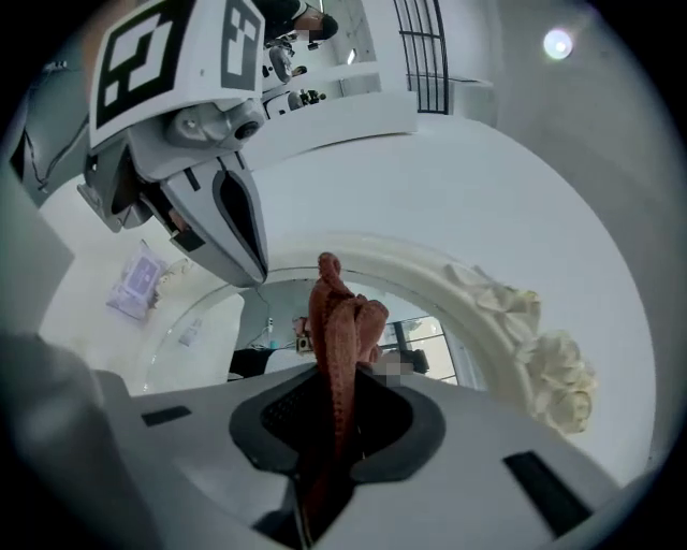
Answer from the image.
| depth to the point at 451,333 | 16 centimetres |
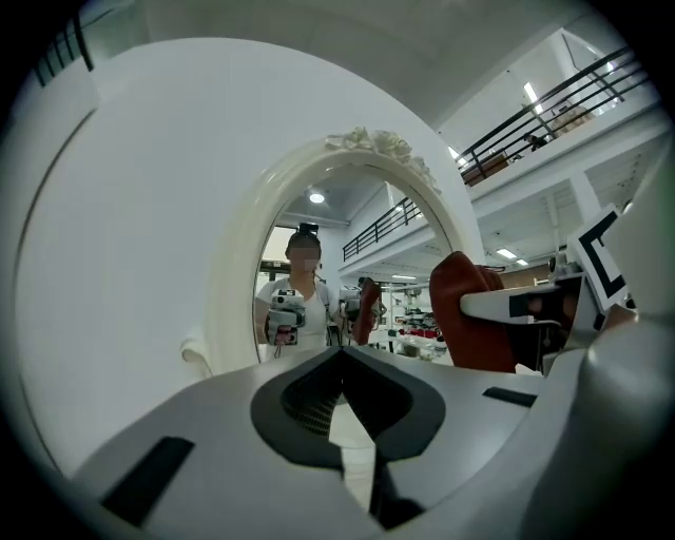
| depth to the point at 229,291 | 15 centimetres |
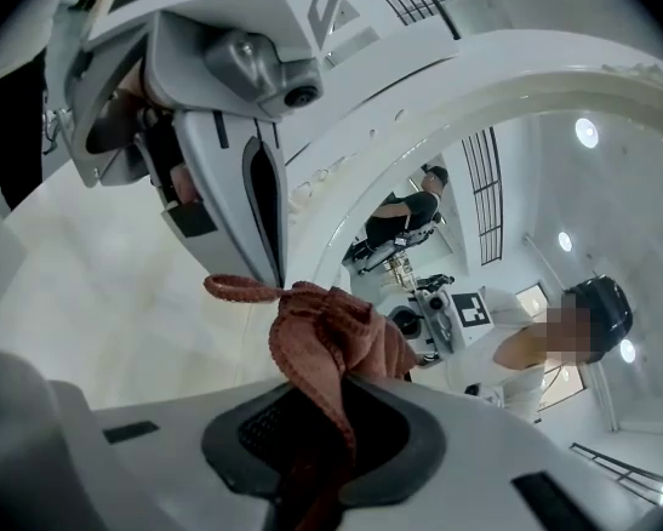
| depth to the cloth at 331,332 | 10 centimetres |
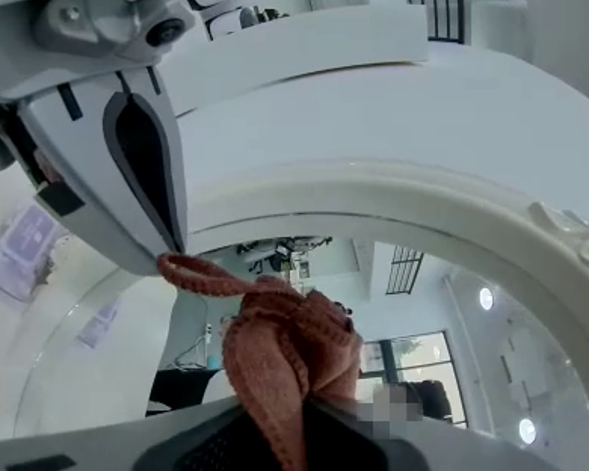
| depth to the point at 111,145 | 8 centimetres |
